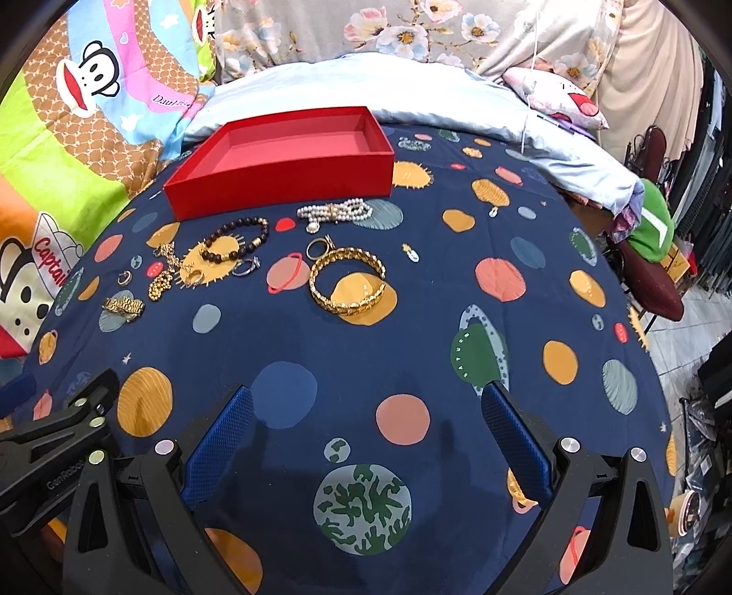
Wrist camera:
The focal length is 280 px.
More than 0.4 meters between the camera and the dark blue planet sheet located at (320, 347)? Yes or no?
no
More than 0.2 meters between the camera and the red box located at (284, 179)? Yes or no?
yes
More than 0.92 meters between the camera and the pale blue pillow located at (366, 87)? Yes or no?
no
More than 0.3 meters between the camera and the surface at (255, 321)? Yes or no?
no
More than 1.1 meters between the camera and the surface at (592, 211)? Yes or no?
no
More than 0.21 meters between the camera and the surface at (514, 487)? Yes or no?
no
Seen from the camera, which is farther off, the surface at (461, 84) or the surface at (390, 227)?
surface at (461, 84)
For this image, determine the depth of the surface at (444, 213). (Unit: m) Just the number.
0.270
